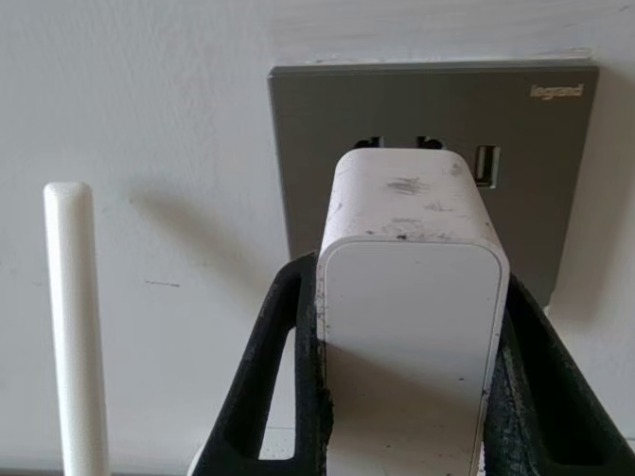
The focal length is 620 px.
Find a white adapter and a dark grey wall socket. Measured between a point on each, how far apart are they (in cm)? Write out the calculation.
White adapter: pixel (412, 260), depth ≈ 9.4 cm
Dark grey wall socket: pixel (500, 112), depth ≈ 15.5 cm
Offset across the image ≈ 5.1 cm
Depth offset = 15.5 - 9.4 = 6.1 cm
Straight-line distance = √(offset across the image² + depth offset²) = √(5.1² + 6.1²) = 8.0 cm
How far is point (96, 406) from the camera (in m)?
0.190
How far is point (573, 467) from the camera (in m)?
0.079
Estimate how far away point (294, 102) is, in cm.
15.7
